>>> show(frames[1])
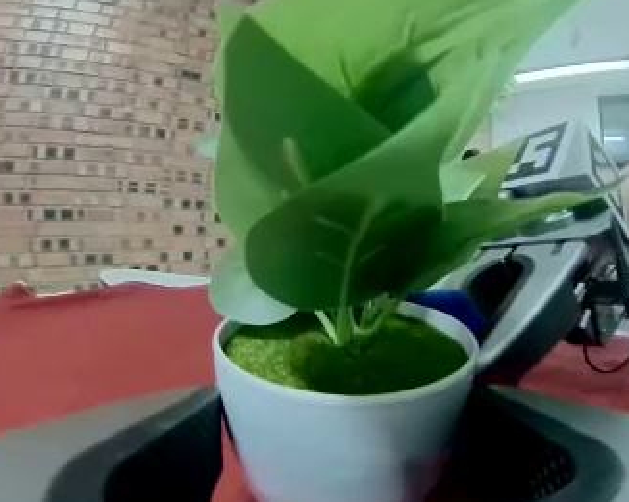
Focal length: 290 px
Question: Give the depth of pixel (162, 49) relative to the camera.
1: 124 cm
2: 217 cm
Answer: 1

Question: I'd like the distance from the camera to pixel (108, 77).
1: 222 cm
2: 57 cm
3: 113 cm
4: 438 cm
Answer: 3

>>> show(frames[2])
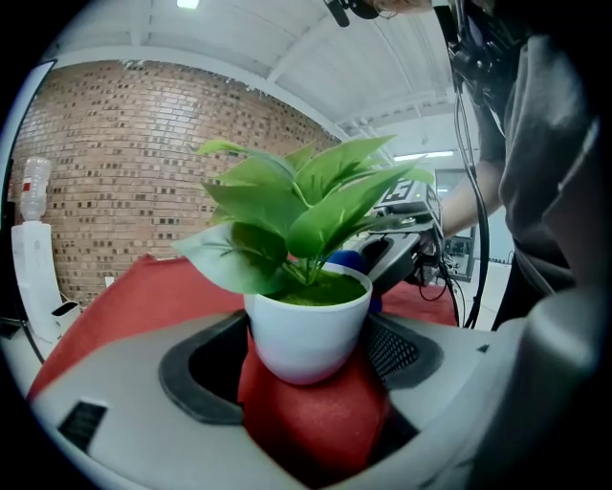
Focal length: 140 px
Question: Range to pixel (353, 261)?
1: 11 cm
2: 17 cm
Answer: 2

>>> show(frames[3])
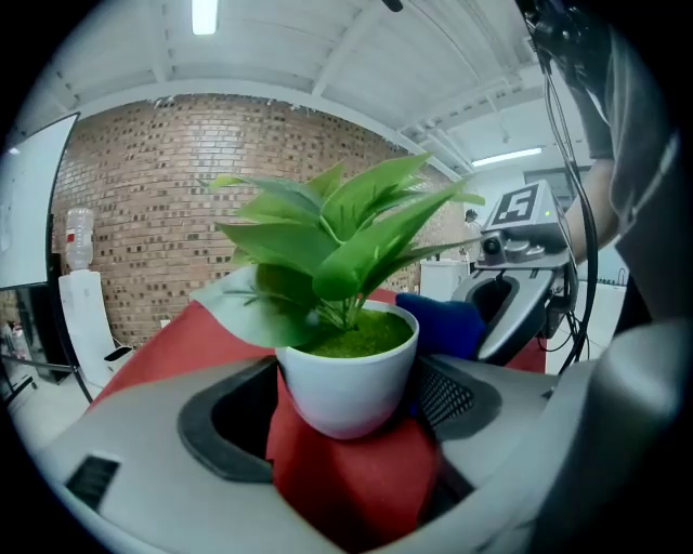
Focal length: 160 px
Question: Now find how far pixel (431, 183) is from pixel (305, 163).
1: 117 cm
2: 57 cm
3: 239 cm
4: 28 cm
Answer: 3

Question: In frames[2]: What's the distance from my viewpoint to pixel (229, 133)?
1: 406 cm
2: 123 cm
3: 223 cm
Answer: 2

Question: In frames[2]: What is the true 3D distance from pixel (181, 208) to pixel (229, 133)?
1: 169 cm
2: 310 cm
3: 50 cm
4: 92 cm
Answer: 4

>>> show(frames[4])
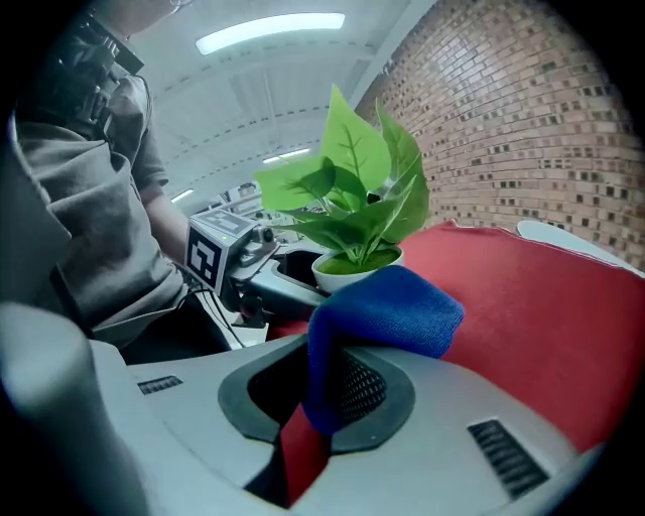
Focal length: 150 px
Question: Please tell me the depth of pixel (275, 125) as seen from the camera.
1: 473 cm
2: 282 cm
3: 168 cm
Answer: 2

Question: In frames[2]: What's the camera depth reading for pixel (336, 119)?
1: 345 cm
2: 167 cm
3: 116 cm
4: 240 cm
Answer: 4

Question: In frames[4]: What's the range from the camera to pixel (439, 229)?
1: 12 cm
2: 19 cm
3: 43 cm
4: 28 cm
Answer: 3

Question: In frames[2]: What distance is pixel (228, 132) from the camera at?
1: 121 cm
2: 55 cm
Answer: 1

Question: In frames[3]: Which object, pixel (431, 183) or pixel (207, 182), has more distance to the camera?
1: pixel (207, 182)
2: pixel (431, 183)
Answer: 2

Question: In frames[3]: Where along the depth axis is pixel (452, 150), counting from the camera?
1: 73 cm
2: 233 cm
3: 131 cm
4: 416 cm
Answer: 2

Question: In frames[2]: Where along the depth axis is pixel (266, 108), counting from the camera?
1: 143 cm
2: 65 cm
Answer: 1

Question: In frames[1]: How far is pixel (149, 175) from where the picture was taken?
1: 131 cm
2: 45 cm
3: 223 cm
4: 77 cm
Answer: 1

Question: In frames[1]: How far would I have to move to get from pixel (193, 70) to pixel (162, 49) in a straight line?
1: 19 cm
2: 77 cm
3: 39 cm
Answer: 1

